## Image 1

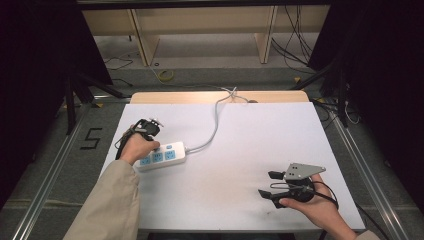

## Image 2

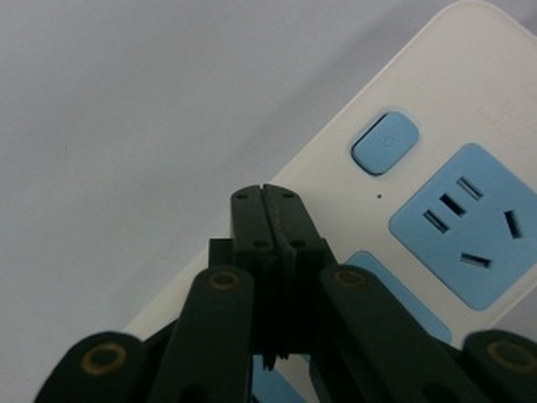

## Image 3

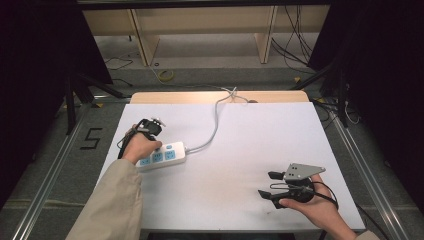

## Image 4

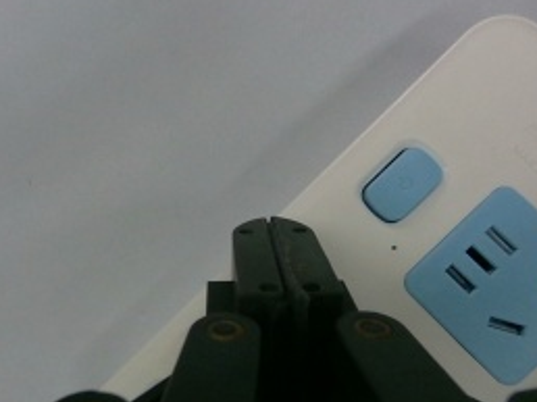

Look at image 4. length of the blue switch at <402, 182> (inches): 0.7
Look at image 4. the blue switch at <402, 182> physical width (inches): 0.5
